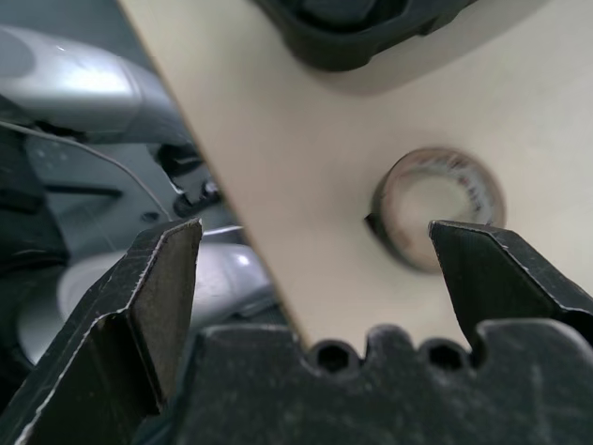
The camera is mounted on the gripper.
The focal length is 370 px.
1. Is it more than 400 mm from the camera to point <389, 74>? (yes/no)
No
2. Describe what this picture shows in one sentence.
A dark gripper is held above a pale tabletop with a roll of tape and part of a black plastic object on it, while blurry silvery parts and a cable show beyond the table's edge.
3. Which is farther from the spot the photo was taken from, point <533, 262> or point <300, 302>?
Point <300, 302>
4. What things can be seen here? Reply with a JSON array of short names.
["roll of tape", "pale tabletop", "black plastic object", "dark gripper jaws", "silvery rounded parts", "thin cable"]
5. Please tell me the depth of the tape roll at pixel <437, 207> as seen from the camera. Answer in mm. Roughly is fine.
About 155 mm
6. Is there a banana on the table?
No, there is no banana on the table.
